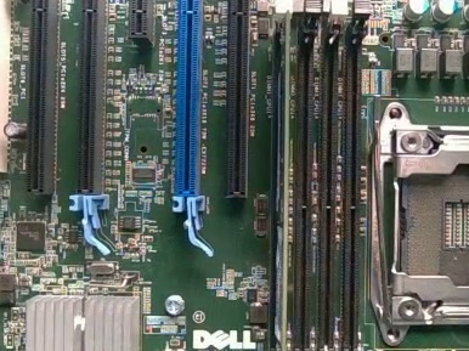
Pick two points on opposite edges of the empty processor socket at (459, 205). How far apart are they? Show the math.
Real span: about 8.4 cm
Opposite edges: (459, 128), (459, 324)
Span in pixels = 324 - 128 = 196 px
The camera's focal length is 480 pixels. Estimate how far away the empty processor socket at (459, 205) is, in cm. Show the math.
Depth = focal length * real span / span in pixels = 480 * 8.4 / 196 = 20.6 cm
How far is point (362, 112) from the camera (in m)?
0.21
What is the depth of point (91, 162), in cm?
19.6
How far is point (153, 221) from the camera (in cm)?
20.5
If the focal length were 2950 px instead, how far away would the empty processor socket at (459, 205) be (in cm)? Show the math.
Depth = focal length * real span / span in pixels = 2950 * 8.4 / 196 = 126.4 cm
